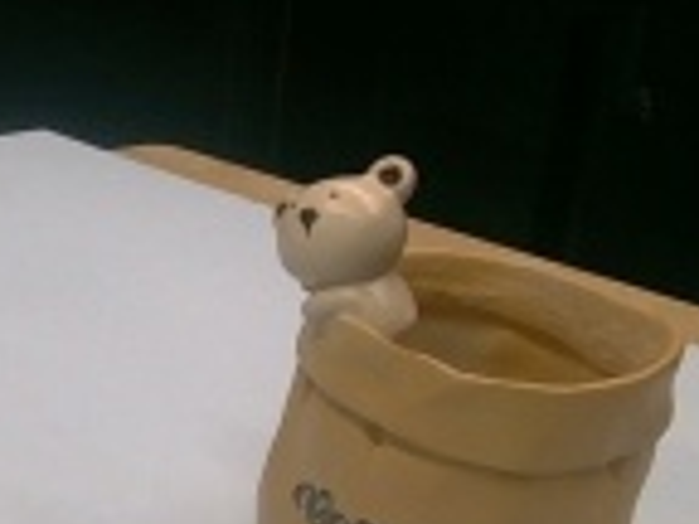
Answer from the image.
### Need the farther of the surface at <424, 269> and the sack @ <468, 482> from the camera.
the surface at <424, 269>

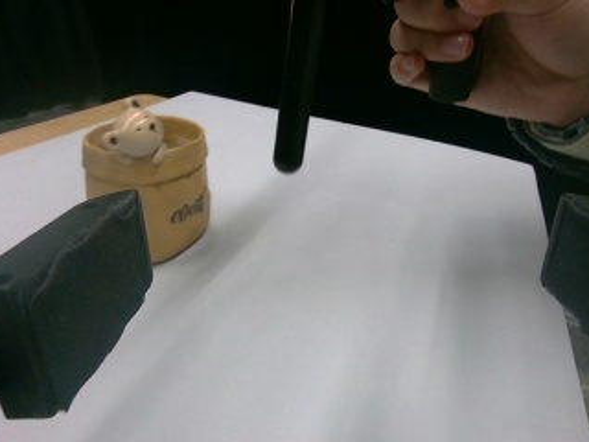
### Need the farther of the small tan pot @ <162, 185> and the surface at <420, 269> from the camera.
the surface at <420, 269>

